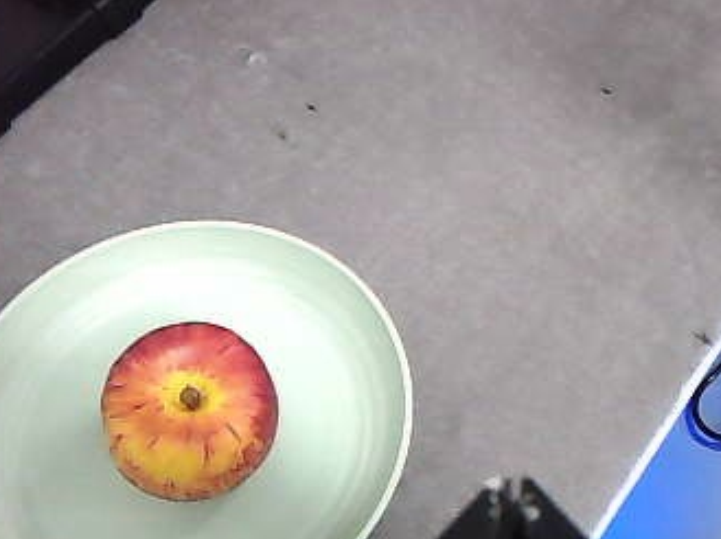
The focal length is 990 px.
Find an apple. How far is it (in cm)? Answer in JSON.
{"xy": [191, 410], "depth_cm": 42.0}
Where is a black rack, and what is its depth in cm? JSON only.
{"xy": [53, 9], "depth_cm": 56.2}
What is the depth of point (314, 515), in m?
0.439
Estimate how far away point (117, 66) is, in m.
0.558
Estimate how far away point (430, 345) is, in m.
0.488
